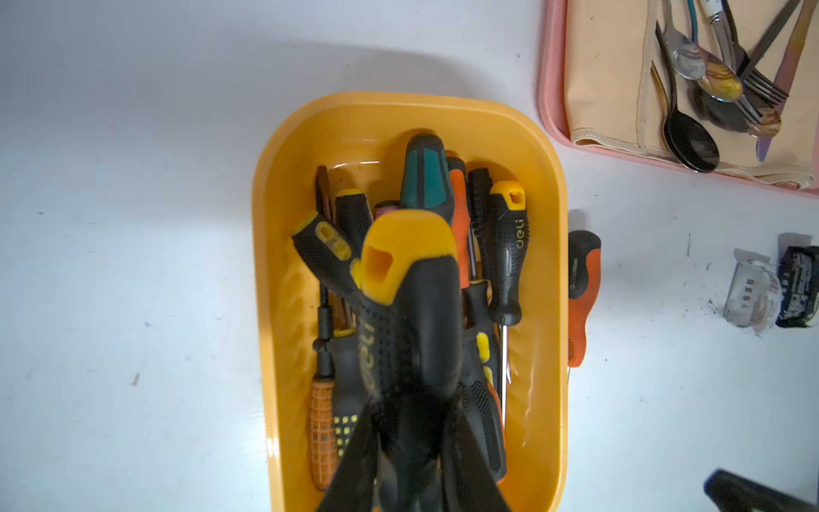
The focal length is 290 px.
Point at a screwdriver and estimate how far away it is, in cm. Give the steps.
Position in the image: (504, 230)
Endpoints: (506, 181), (506, 396)
Apparent span = 396 - 181 = 215 px
Actual span ≈ 13.7 cm
Depth = focal length * actual span / apparent span = 290 * 13.7 / 215 = 18.5 cm
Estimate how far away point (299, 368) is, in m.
0.16
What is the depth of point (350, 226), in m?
0.17
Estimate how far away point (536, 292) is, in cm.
17.7
